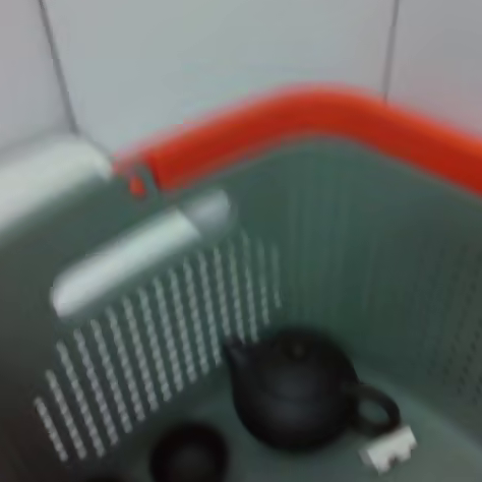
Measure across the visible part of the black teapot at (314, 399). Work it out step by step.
Real span ≈ 7.3 cm
Edge pixels: (300, 329), (324, 444)
Span in pixels = √((324 − 300)² + (444 − 329)²) = 117 px
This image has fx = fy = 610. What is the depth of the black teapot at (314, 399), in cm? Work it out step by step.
Depth = focal length × real span / span in pixels = 610 × 7.3 / 117 = 38.1 cm
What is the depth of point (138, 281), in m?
0.337
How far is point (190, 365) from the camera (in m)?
0.400
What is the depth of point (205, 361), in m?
0.408
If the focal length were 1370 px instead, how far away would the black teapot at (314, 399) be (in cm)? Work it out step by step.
Depth = focal length × real span / span in pixels = 1370 × 7.3 / 117 = 85.5 cm
